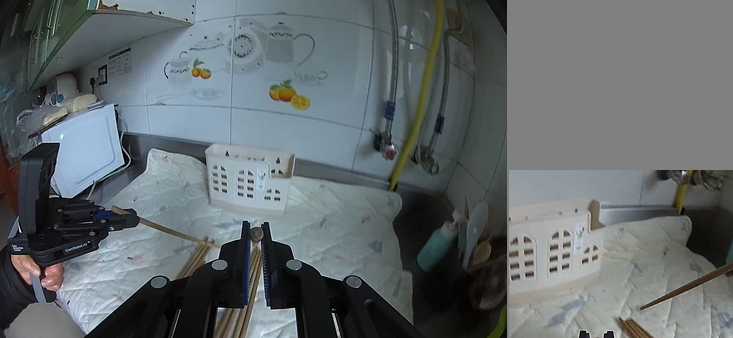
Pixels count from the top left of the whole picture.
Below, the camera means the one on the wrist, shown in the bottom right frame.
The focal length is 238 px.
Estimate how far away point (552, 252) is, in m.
0.353
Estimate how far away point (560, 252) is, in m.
0.363
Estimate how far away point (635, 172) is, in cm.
48.6
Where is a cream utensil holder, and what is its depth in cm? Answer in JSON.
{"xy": [549, 256], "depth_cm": 35.3}
